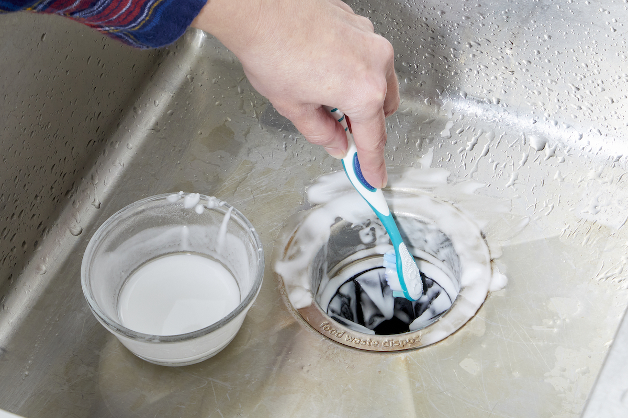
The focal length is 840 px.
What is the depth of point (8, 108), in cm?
41.9
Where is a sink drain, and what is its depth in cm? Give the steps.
Location: (356, 270)
Opposite edges: (275, 267), (490, 274)
Apparent span = √((490 − 275)² + (274 − 267)²) = 215 px
Actual span ≈ 12.0 cm
Depth = focal length × actual span / apparent span = 840 × 12.0 / 215 = 46.9 cm
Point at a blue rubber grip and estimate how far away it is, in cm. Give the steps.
Location: (360, 174)
Opposite edges: (354, 154), (371, 191)
Apparent span = √((371 − 354)² + (191 − 154)²) = 41 px
Actual span ≈ 2.1 cm
Depth = focal length × actual span / apparent span = 840 × 2.1 / 41 = 43.0 cm
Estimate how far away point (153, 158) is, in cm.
48.9
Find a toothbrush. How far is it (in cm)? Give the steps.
Location: (393, 258)
Opposite edges: (333, 107), (415, 299)
Apparent span = √((415 − 333)² + (299 − 107)²) = 209 px
Actual span ≈ 11.4 cm
Depth = focal length × actual span / apparent span = 840 × 11.4 / 209 = 45.8 cm
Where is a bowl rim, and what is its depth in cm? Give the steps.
Location: (176, 337)
Opposite edges: (81, 287), (264, 263)
Apparent span = √((264 − 81)² + (287 − 263)²) = 185 px
Actual span ≈ 8.3 cm
Depth = focal length × actual span / apparent span = 840 × 8.3 / 185 = 37.7 cm
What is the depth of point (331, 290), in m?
0.488
